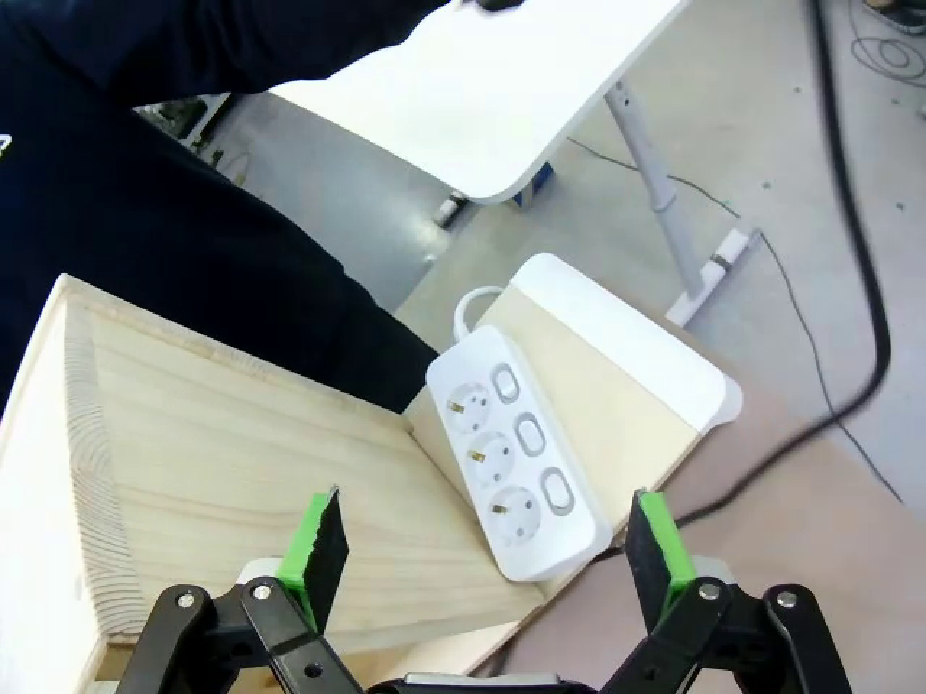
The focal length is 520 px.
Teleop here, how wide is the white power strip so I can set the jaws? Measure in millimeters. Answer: 75
